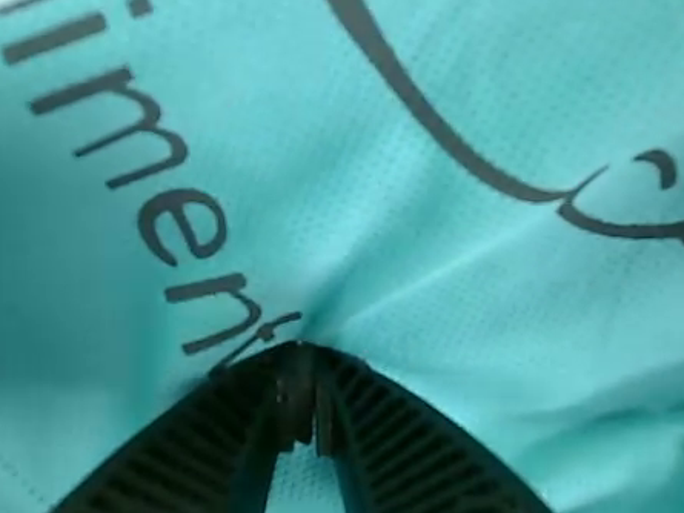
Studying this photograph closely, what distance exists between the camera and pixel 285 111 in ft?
0.34

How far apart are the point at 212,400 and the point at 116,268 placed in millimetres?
27

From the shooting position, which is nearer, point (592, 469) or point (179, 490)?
point (179, 490)

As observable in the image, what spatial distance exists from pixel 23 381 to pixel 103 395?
13mm

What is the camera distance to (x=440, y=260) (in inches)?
4.69

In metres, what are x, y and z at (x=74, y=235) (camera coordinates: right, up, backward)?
(-0.042, 0.003, -0.110)

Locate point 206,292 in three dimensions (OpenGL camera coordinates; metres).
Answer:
(-0.023, -0.006, -0.118)

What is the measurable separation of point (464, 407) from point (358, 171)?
57mm

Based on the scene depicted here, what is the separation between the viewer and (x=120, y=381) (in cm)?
12.5

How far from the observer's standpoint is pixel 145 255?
11.3cm

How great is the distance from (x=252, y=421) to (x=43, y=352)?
41 mm

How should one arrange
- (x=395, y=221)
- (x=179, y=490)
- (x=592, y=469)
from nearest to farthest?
(x=179, y=490) < (x=395, y=221) < (x=592, y=469)

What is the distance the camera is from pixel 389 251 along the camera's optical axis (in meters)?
0.12

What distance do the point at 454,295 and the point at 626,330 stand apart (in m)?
0.04

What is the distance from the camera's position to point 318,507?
0.467 feet

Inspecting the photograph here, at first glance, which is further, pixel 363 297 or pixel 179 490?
pixel 363 297

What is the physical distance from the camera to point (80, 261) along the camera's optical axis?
0.369 feet

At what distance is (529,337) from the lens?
0.428 feet

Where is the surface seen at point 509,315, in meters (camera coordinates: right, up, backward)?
(0.031, -0.011, -0.127)

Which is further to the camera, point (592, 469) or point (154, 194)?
point (592, 469)

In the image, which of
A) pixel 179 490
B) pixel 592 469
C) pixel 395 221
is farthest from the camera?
pixel 592 469

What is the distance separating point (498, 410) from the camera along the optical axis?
0.14m
